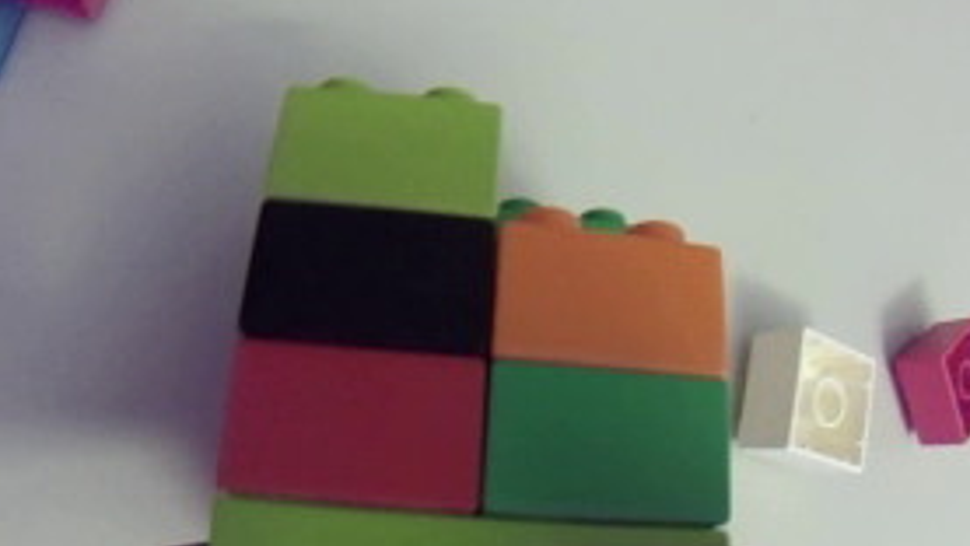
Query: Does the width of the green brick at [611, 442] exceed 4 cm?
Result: No
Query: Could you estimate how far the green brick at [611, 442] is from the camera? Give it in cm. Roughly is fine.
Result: 10 cm
